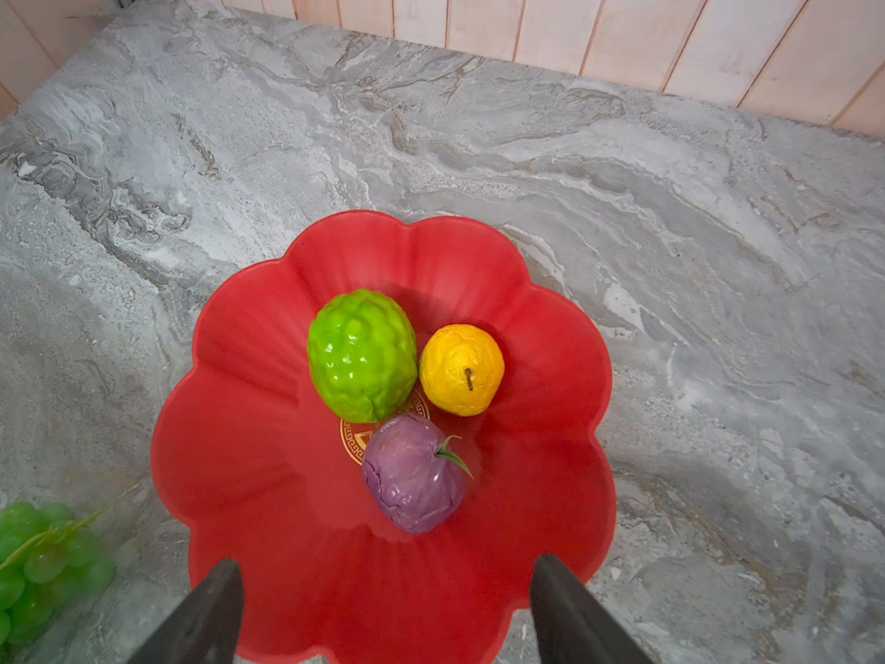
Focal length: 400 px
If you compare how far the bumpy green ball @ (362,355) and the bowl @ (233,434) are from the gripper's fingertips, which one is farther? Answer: bowl
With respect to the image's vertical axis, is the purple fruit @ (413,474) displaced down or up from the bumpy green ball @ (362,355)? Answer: down
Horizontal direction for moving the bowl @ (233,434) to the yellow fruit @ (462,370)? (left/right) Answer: right
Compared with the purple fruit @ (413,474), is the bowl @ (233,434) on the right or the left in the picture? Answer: left
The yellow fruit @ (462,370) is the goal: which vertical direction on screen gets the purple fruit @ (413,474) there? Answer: up
